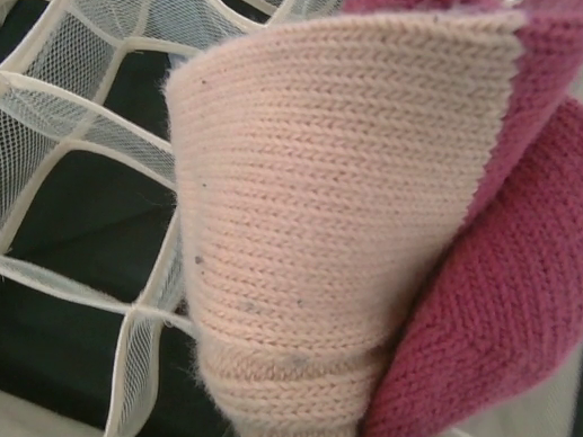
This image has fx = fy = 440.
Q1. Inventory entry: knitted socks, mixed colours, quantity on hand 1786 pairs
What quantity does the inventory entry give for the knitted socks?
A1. 1786 pairs

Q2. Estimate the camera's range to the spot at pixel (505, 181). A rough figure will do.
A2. Approx. 6 cm.

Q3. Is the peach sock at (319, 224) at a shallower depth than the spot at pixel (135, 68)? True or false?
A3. True.

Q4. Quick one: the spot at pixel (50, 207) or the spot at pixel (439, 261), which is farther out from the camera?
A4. The spot at pixel (50, 207).

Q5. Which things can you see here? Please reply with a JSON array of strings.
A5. ["peach and magenta knitted fabric", "white mesh with cream edging", "dark surface"]

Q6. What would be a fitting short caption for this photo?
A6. Two-tone knitwear beside white mesh

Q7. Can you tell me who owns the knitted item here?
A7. No, the photo doesn't show that

